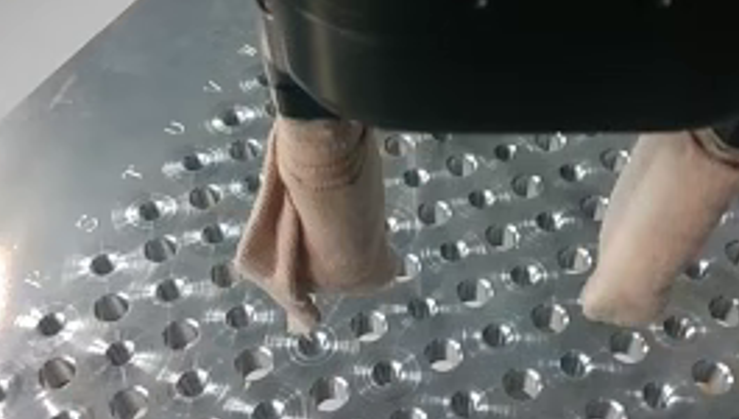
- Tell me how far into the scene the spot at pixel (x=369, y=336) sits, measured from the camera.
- ~20.8 cm
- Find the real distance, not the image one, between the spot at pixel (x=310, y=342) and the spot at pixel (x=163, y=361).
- ~3.5 cm
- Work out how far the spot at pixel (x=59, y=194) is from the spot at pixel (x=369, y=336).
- ~9.9 cm
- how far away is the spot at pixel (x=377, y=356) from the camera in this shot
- ~20.4 cm
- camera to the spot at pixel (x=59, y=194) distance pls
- ~24.5 cm
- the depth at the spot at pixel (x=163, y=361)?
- ~20.7 cm
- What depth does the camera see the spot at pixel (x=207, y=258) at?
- ~22.7 cm
